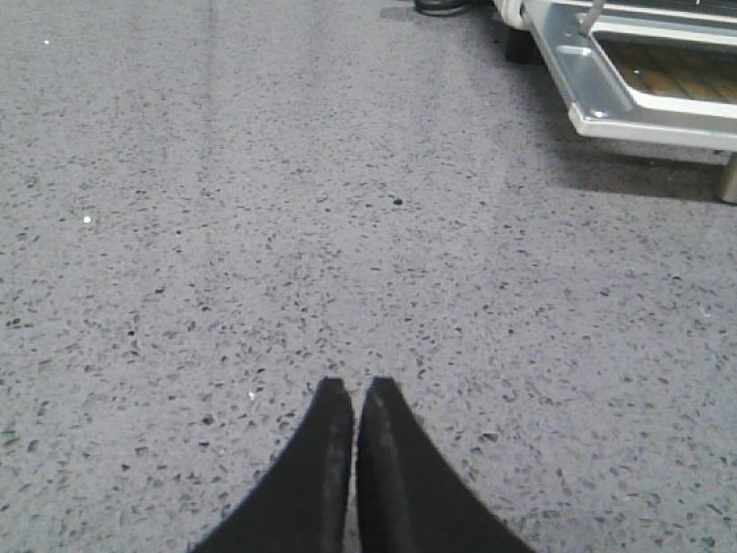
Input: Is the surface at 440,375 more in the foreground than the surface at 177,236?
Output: yes
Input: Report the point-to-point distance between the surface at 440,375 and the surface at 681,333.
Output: A string stretched from the surface at 440,375 to the surface at 681,333 would measure 84 millimeters.
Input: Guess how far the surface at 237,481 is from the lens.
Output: The range from the camera to the surface at 237,481 is 154 millimeters.
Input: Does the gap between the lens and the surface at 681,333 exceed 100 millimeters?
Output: yes
